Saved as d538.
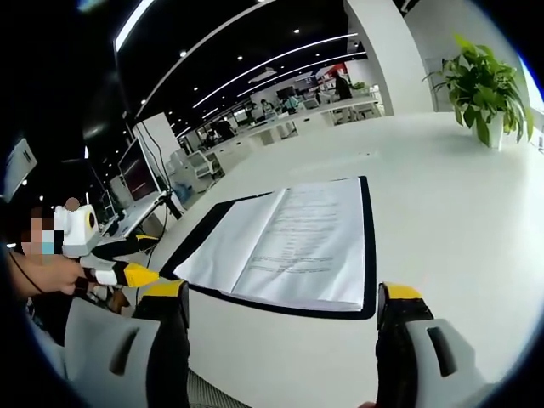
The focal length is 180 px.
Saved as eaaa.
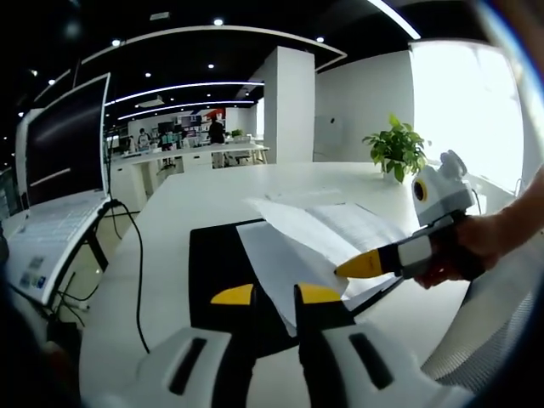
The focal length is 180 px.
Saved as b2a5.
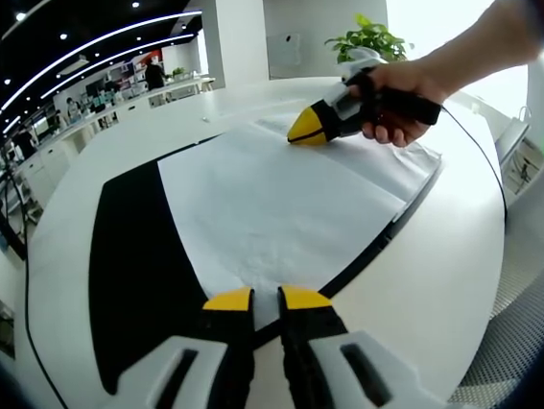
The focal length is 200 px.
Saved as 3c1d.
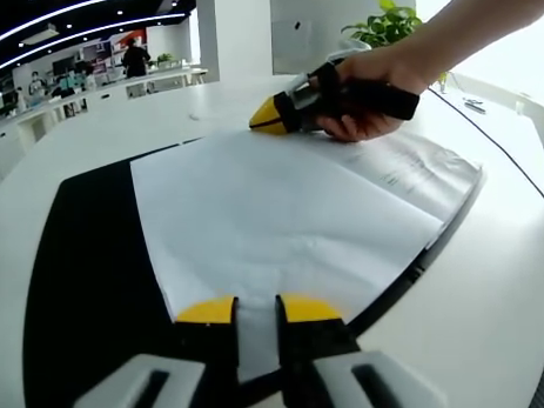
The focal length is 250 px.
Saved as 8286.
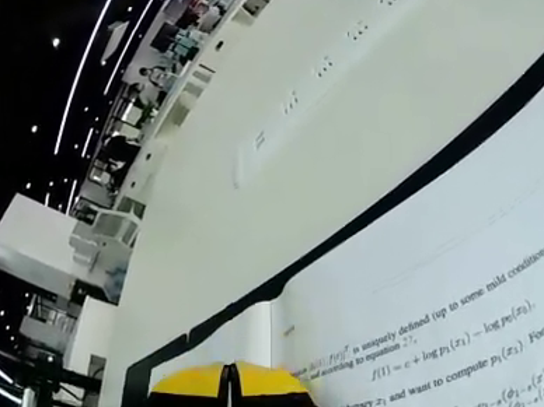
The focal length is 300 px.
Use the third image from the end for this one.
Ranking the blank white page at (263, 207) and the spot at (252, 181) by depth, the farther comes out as the spot at (252, 181).
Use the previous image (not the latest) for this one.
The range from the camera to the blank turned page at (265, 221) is 7.0 inches.
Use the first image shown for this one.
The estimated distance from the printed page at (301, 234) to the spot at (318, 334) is 6.6 inches.
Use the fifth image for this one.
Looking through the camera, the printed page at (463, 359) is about 2.2 inches away.
